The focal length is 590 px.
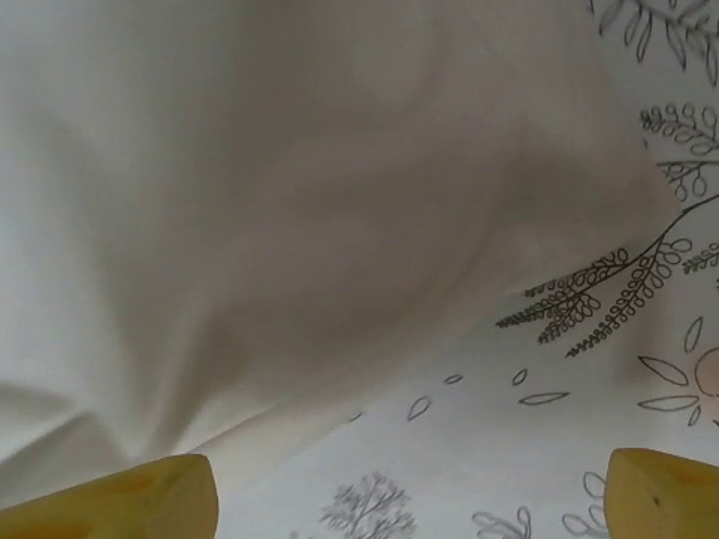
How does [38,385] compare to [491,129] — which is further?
[38,385]

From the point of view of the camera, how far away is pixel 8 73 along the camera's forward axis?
11.1 cm

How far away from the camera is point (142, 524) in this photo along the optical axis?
2.87 inches

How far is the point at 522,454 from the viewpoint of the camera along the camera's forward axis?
11.2 centimetres

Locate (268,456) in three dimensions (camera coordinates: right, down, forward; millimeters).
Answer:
(-18, 38, 120)

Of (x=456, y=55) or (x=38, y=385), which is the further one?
(x=38, y=385)

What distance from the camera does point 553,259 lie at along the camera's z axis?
103 millimetres

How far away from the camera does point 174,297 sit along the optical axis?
115mm

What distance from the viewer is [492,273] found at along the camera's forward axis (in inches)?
4.14

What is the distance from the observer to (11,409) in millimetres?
126

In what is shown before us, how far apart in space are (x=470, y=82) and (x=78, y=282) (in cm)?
8.4

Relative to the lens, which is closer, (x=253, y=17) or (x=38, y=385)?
(x=253, y=17)

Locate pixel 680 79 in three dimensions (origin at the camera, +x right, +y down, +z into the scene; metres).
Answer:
(0.054, -0.032, 0.093)

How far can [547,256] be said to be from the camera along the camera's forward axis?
103 mm

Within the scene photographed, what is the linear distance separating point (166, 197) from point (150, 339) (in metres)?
0.029

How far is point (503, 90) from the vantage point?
0.321 feet

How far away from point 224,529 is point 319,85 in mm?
92

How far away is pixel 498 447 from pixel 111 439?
7.9 cm

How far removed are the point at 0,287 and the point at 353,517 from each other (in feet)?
0.277

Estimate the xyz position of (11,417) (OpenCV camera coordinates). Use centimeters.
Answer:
(-7.2, 3.1, 12.7)
